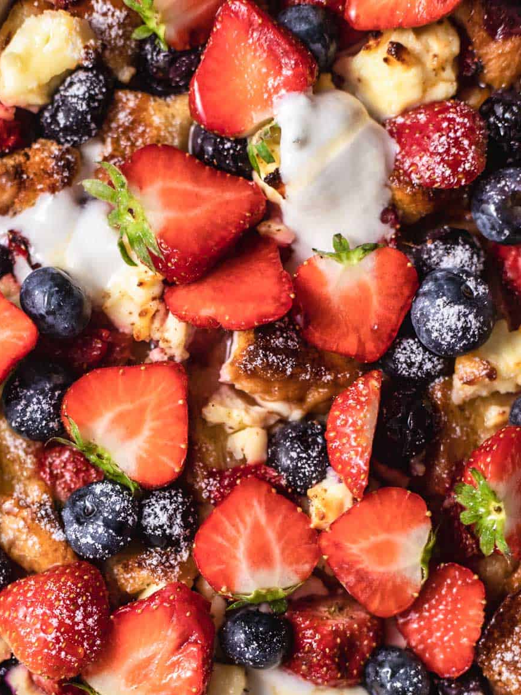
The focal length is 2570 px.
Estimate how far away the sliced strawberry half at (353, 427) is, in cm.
56.2
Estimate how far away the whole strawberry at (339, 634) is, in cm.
57.3
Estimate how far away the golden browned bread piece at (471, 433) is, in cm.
57.7
